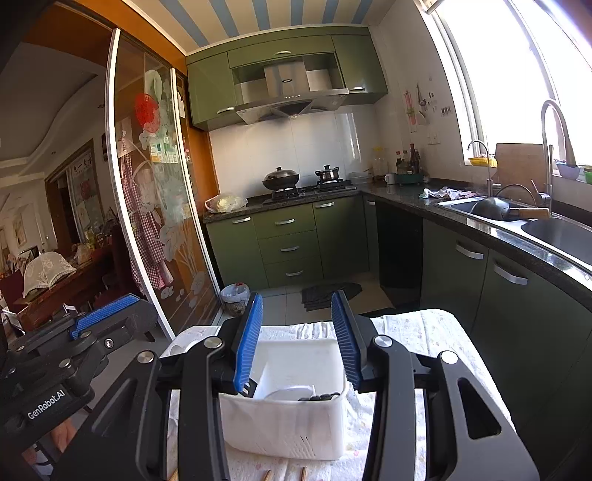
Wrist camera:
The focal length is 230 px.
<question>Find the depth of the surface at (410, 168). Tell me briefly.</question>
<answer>Estimated at 1.53 m.</answer>
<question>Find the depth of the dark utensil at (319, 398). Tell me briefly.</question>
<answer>Estimated at 0.12 m.</answer>
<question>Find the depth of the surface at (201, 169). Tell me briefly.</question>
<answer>Estimated at 1.87 m.</answer>
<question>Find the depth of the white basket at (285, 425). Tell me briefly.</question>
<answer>Estimated at 0.13 m.</answer>
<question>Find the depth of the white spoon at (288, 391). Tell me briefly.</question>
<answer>Estimated at 0.13 m.</answer>
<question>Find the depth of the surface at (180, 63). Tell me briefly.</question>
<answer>Estimated at 1.32 m.</answer>
